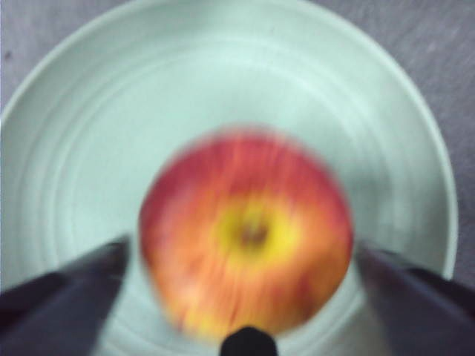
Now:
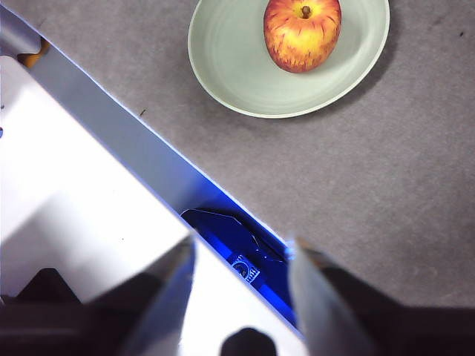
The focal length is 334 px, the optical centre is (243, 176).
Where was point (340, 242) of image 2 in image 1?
out of view
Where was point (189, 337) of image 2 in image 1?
out of view
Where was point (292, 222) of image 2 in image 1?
out of view
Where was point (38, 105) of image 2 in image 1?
out of view
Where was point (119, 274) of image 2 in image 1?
out of view
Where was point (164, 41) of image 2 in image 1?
out of view
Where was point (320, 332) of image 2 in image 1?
on the gripper
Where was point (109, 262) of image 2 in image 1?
out of view
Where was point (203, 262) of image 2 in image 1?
out of view
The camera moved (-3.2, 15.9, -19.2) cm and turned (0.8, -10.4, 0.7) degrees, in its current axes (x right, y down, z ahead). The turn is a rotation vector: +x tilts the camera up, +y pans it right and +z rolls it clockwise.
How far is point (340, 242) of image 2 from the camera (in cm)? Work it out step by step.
Match in image 1: out of view, so can't triangulate
Depth by eye: about 29.7 cm
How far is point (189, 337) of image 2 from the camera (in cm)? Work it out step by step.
Match in image 1: out of view, so can't triangulate
Depth by eye: about 31.0 cm
